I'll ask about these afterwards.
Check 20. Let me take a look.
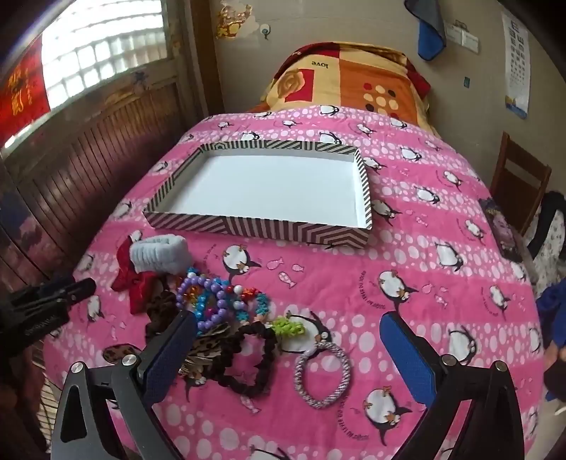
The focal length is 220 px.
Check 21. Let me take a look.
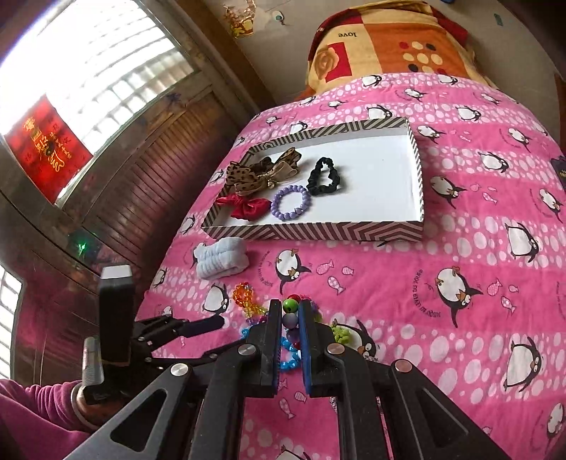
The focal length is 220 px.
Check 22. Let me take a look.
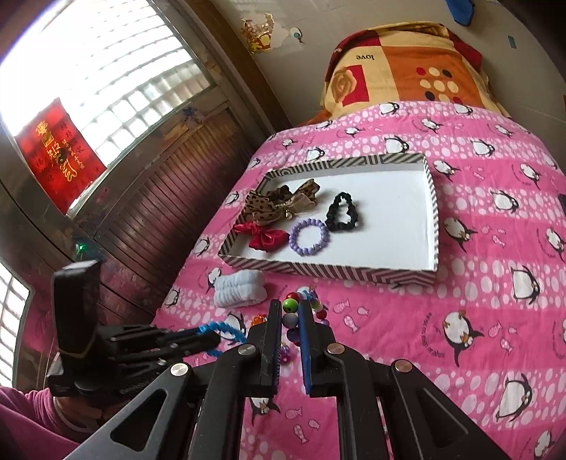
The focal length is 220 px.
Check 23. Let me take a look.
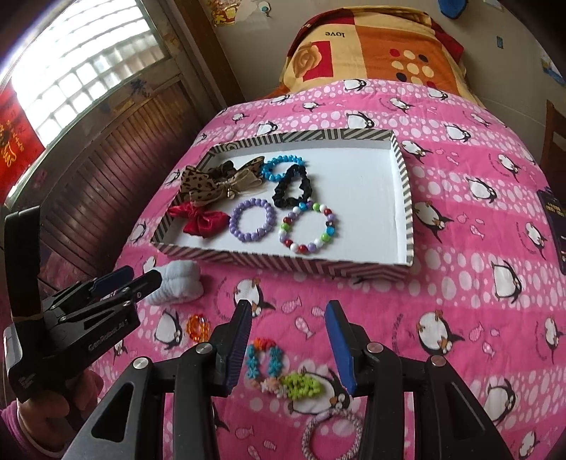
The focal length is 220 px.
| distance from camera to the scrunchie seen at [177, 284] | 221 millimeters |
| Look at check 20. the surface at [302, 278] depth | 245 millimeters |
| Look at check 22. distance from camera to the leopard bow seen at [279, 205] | 384 millimeters |
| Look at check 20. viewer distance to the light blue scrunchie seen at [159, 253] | 223 millimeters |
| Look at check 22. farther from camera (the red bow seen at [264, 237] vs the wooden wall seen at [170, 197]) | The wooden wall |
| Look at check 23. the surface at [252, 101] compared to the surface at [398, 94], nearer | The surface at [398, 94] |
